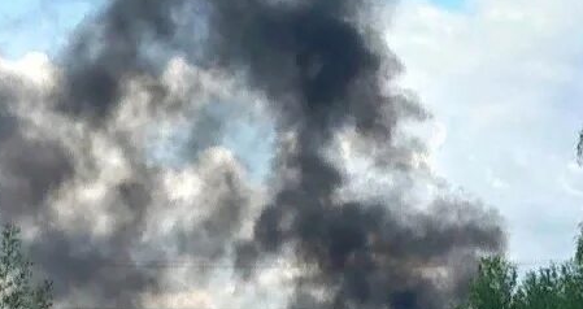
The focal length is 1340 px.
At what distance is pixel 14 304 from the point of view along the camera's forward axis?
33.6m

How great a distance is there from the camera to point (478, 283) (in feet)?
202

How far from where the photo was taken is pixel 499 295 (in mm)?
61362

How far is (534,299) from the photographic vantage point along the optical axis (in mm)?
59344
